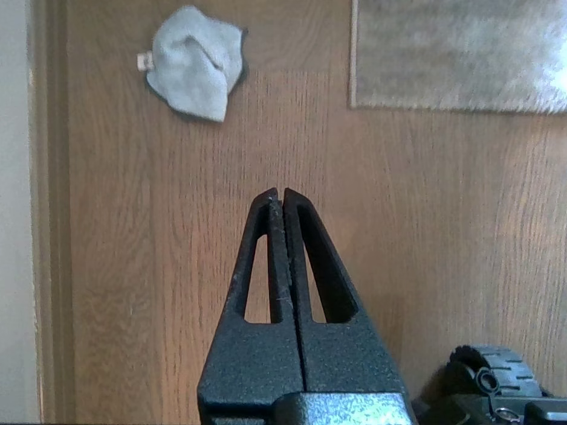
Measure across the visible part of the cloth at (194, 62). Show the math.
Actual span ≈ 11.9 cm
Edge pixels: (152, 44), (238, 81)
Apparent span = √((238 − 152)² + (81 − 44)²) = 94 px
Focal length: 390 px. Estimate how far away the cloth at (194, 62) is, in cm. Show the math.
Distance = focal length × actual span ÷ apparent span = 390 × 11.9 ÷ 94 = 49.4 cm
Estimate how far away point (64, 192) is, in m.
0.554
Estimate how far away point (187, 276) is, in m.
0.587
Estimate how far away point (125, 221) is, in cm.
57.6
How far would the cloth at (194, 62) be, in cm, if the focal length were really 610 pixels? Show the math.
Distance = focal length × actual span ÷ apparent span = 610 × 11.9 ÷ 94 = 77.2 cm
